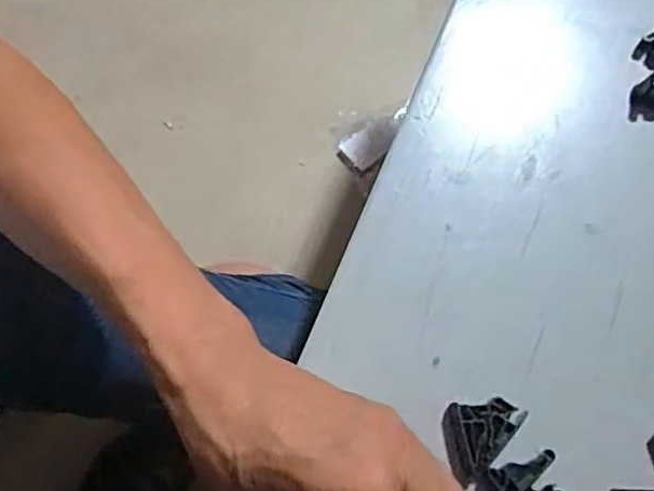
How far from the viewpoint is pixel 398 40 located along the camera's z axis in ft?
3.435

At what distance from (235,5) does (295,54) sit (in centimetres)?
12.4

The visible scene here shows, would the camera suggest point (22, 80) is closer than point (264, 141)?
Yes

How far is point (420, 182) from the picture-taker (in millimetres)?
331

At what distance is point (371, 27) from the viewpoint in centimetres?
106.5

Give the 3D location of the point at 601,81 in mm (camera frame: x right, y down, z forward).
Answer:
(143, -86, 353)

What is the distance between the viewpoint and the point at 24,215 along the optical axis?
292mm

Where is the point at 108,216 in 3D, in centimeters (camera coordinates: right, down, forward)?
(-9.7, -1.3, 28.2)

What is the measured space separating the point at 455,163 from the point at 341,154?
23.97 inches

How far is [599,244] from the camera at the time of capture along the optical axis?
1.072ft

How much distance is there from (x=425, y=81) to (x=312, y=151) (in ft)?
2.024

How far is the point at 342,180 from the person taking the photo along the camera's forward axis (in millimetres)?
937

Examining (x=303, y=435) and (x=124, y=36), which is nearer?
(x=303, y=435)

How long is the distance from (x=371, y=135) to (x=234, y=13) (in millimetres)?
326

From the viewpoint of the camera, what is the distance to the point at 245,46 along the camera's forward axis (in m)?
1.030

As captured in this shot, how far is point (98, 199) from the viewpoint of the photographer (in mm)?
285

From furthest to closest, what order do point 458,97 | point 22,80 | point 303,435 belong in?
point 458,97 > point 22,80 > point 303,435

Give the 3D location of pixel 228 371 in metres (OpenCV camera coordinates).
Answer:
(-0.038, 0.048, 0.245)

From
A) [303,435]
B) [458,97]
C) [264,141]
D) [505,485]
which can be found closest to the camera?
[303,435]

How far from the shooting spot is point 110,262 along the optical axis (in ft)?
0.892

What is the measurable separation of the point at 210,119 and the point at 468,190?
715 mm

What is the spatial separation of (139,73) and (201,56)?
10.0 centimetres

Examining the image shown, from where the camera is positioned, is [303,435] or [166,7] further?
[166,7]
